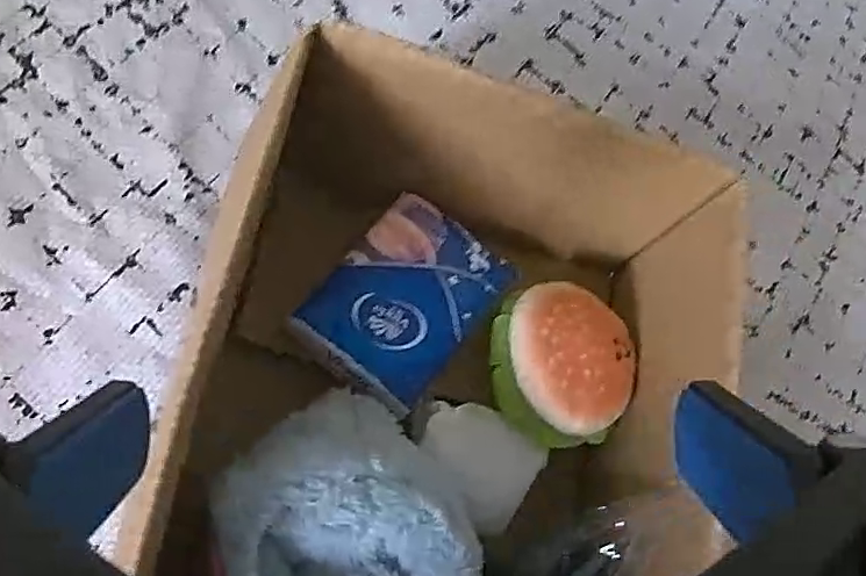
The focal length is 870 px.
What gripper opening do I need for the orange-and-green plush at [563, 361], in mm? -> I'd say 51 mm.
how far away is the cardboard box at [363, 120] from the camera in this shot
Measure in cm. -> That's 29.5 cm.
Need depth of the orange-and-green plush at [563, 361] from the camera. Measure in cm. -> Maybe 28.9 cm.
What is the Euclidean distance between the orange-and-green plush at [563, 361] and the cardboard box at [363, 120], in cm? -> Straight line: 10.7 cm.
